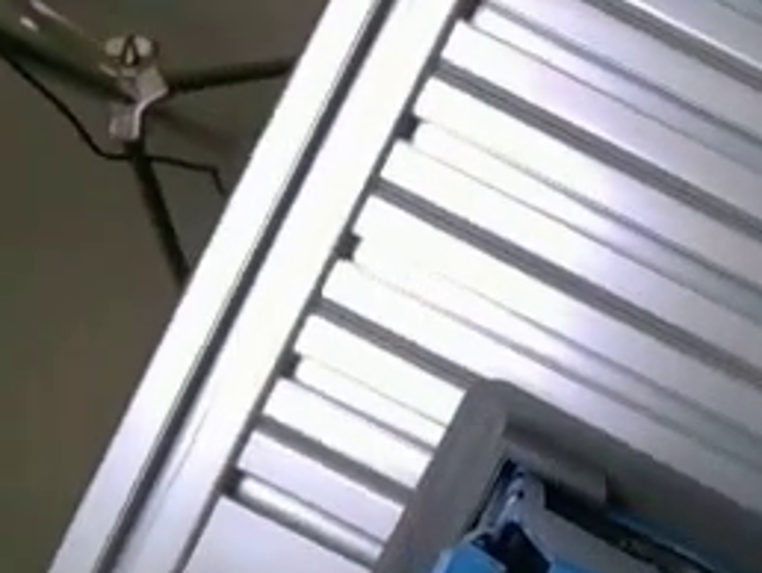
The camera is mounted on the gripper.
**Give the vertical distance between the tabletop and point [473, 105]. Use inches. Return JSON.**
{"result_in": 0.0}

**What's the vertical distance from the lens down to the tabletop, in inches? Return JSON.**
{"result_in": 13.8}

